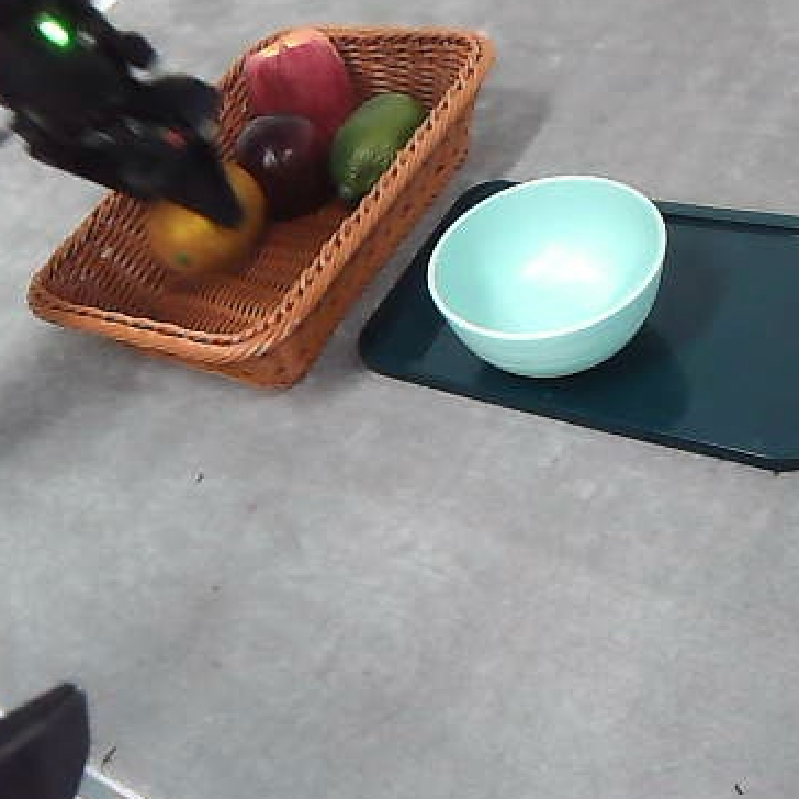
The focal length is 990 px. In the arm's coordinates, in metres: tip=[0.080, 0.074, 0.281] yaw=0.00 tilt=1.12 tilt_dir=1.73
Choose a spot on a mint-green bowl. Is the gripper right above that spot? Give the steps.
Mint-green bowl: pixel (547, 275)
Where the gripper would land: below the picture
Gap right in the picture ~ -0.016 m
Gap up in the picture ~ 0.383 m
Picture right, in the arm's axes = (cos(yaw), sin(yaw)) = (cos(0.00), sin(0.00)) = (1.000, 0.000)
Picture up, in the arm's axes = (-sin(yaw), cos(yaw)) = (0.000, 1.000)
Move = gap right * picture right + gap up * picture up = -0.016 * (1.000, 0.000) + 0.383 * (0.000, 1.000) = (-0.016, 0.383) m
Target = tip + move = (0.080, 0.074) + (-0.016, 0.383) = (0.064, 0.457) m
Length of the move = sqrt((-0.016)**2 + 0.383**2) = 0.383 m
Lined up (within 0.02 m)? 0.383 >= 0.02, so no
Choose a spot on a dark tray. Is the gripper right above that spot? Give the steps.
Dark tray: pixel (747, 363)
Where the gripper would land: below the picture
Gap right in the picture ~ 0.075 m
Gap up in the picture ~ 0.306 m
Picture right, in the arm's axes = (cos(yaw), sin(yaw)) = (cos(0.00), sin(0.00)) = (1.000, 0.000)
Picture up, in the arm's axes = (-sin(yaw), cos(yaw)) = (0.000, 1.000)
Move = gap right * picture right + gap up * picture up = 0.075 * (1.000, 0.000) + 0.306 * (0.000, 1.000) = (0.075, 0.306) m
Target = tip + move = (0.080, 0.074) + (0.075, 0.306) = (0.155, 0.380) m
Length of the move = sqrt(0.075**2 + 0.306**2) = 0.315 m
Lined up (within 0.02 m)? 0.315 >= 0.02, so no
